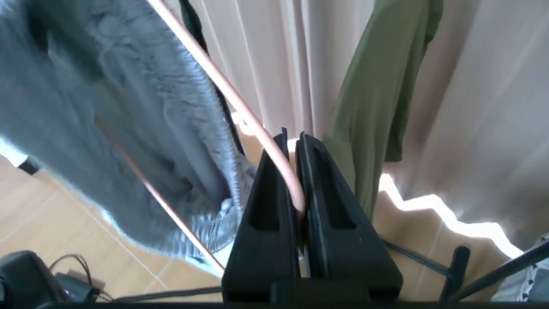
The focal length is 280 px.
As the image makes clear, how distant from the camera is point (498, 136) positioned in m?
0.626

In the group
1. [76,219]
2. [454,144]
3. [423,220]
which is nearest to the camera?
[454,144]

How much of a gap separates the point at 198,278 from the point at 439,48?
1085mm

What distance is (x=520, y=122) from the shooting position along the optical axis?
57.5cm

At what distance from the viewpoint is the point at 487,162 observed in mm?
701

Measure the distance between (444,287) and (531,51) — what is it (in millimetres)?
734

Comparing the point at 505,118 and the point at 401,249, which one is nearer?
the point at 505,118

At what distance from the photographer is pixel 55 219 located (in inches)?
56.60

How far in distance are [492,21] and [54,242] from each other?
5.969 feet

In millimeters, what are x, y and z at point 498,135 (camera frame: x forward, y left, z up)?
(624, -507, 44)

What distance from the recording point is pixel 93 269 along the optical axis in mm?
1233

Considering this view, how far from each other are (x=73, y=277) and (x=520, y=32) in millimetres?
1694

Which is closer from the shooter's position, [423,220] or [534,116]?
[534,116]

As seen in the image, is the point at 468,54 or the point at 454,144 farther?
the point at 454,144

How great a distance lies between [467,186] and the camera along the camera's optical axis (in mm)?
804

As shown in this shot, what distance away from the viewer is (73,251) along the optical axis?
130.9cm

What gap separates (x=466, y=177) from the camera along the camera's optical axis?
779 millimetres

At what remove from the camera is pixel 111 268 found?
3.992 ft

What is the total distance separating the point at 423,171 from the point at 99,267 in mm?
1365

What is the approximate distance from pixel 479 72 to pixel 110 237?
1.495 m

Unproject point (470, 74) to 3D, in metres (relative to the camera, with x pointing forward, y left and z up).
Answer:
(0.541, -0.384, 0.157)

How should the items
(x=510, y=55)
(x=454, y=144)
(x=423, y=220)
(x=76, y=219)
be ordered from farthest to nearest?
1. (x=76, y=219)
2. (x=423, y=220)
3. (x=454, y=144)
4. (x=510, y=55)

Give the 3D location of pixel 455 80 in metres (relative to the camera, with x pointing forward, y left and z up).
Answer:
(0.565, -0.371, 0.152)
